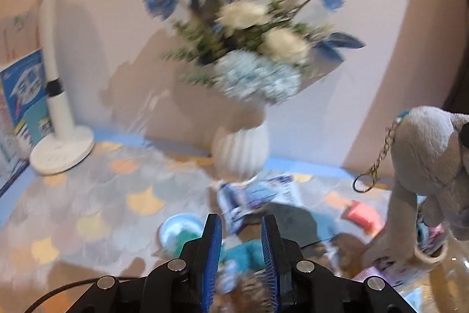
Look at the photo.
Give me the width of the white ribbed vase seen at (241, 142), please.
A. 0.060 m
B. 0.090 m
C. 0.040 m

B

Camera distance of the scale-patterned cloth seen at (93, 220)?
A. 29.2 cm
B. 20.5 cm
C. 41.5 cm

A

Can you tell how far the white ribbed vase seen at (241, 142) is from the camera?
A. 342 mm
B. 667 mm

A

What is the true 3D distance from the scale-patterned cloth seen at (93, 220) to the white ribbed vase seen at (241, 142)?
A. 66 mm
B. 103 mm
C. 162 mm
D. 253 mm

D

